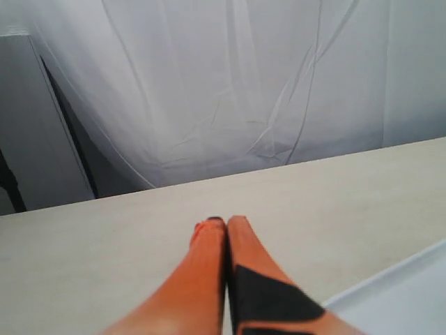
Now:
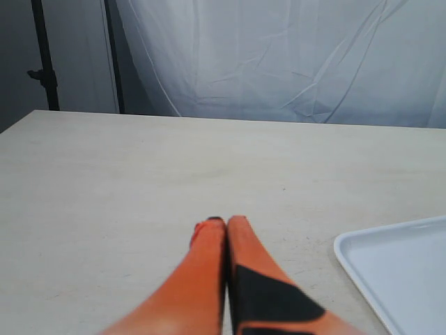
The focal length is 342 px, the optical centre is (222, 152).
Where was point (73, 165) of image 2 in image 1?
[47, 279]
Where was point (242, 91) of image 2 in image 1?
[204, 148]
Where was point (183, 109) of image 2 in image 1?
[151, 177]
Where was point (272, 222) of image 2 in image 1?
hidden
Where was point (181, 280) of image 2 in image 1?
on the gripper
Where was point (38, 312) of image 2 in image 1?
out of view
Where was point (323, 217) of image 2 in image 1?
[302, 282]
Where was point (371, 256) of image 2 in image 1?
[355, 318]
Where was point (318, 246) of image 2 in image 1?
hidden
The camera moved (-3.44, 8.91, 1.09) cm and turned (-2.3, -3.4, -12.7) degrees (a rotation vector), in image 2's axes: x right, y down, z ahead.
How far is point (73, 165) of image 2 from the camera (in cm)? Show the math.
In image 1: (47, 279)
Lens distortion: small
Corrected for the turn = (47, 279) rotated by (2.3, 3.4, 12.7) degrees = (53, 223)
Disparity in y = 223 - 165 = 58 px
Pixels from centre = 223 - 152 = 71 px
Depth = (focal length * move down - pixels from centre * move ahead) / disparity = (342 * 8.91 - 71 * 1.09) / 58 = (3047.22 - 77.39) / 58 = 2969.83 / 58 = 51.2 cm
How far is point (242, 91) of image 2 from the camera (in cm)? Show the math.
In image 1: (204, 148)
Lens distortion: small
Corrected for the turn = (204, 148) rotated by (2.3, 3.4, 12.7) degrees = (227, 133)
Disparity in y = 133 - 91 = 42 px
Pixels from centre = 133 - 152 = -19 px
Depth = (focal length * move down - pixels from centre * move ahead) / disparity = (342 * 8.91 - (-19) * 1.09) / 42 = (3047.22 - (-20.71)) / 42 = 3067.93 / 42 = 73.0 cm
